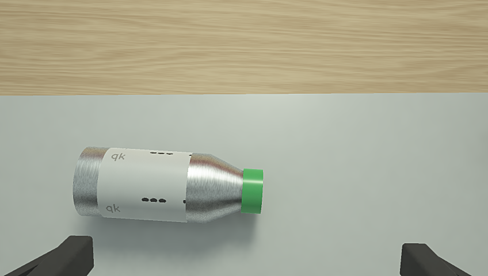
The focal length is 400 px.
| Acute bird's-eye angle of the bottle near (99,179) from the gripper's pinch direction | 2° |
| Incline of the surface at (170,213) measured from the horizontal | 59° |
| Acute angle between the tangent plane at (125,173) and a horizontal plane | 4° |
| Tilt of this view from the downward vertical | 18° |
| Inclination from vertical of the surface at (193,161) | 54° |
